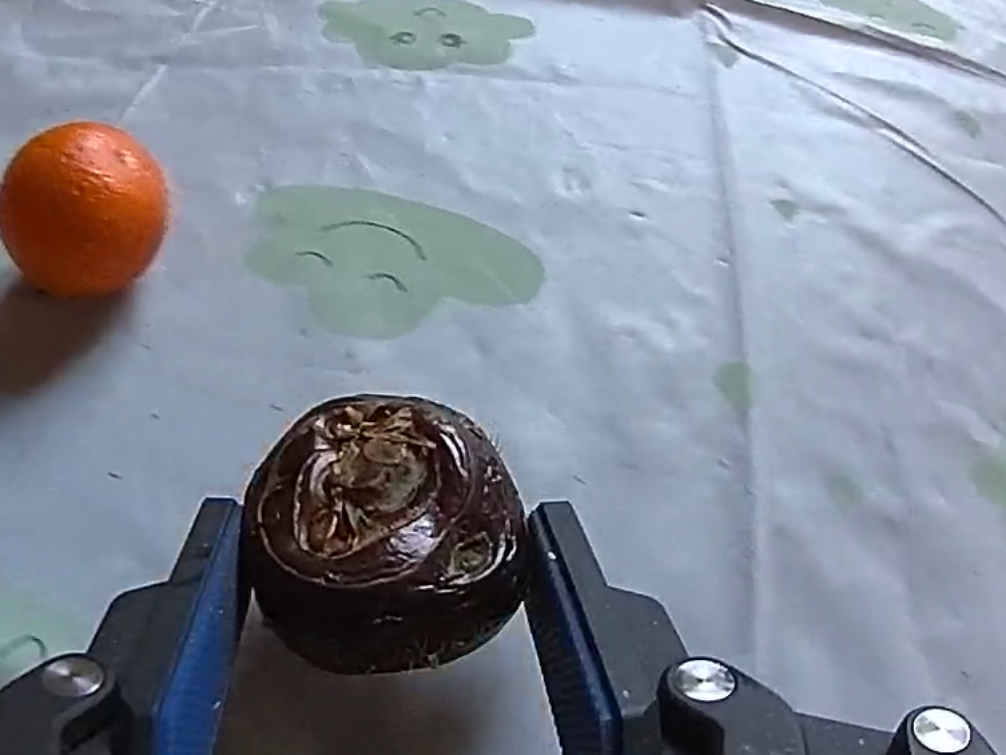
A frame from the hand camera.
Measuring in pixels up from the bottom edge of the photo, is the orange at (x=82, y=195) at a lesser height than the dark brown round fruit at (x=378, y=515)?
no
If the image were spun half a turn in its own plane, would the dark brown round fruit at (x=378, y=515) lie to the left or right of the orange at (x=82, y=195)?
left
If a cursor moved straight across the picture from right to left, would it pass the dark brown round fruit at (x=378, y=515) before the orange at (x=82, y=195)?
yes
